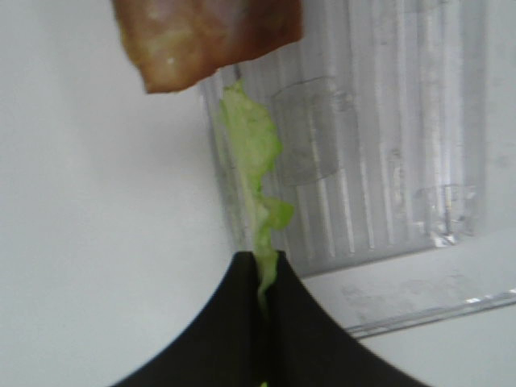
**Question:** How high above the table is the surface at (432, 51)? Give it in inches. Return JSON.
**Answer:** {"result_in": 0.0}

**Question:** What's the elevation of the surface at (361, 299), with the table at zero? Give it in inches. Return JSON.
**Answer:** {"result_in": 0.9}

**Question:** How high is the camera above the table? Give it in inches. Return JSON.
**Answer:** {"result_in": 8.0}

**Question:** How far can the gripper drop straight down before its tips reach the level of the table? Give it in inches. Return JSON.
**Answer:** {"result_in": 3.7}

